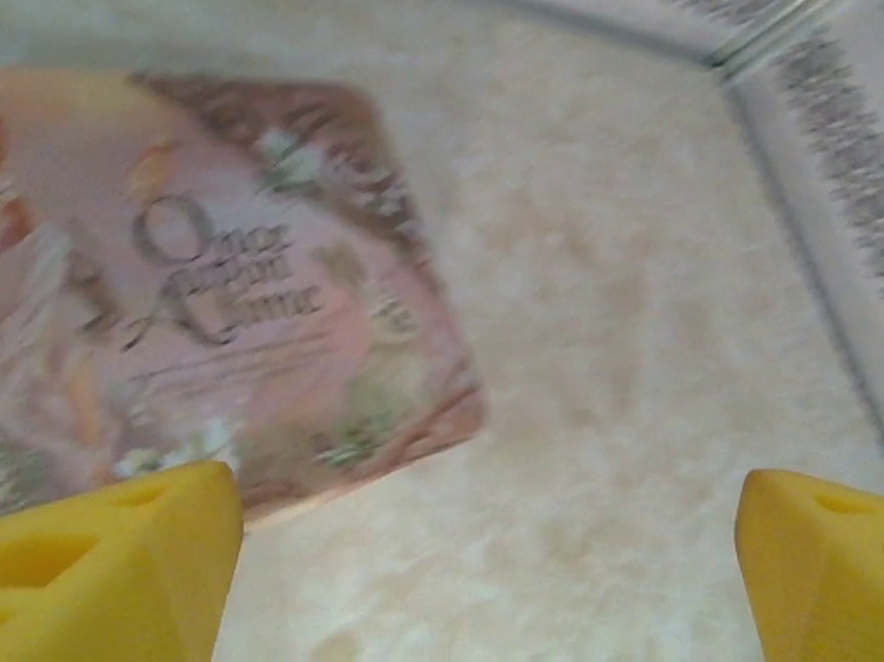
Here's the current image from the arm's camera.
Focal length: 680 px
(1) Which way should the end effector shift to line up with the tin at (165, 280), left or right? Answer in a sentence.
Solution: Aligning the TCP with the tin at (165, 280) requires a shift to the left.
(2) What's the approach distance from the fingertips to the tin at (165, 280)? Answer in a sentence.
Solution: Moving straight along its axis, the tool tip reaches the level of the tin at (165, 280) after 14.3 centimetres.
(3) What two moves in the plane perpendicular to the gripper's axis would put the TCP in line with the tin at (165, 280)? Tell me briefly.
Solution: The gripper should go 11.5 centimetres left and 4.3 centimetres down.
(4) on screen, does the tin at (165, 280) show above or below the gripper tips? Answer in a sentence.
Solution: The tin at (165, 280) appears above the gripper tips in the 2D image.
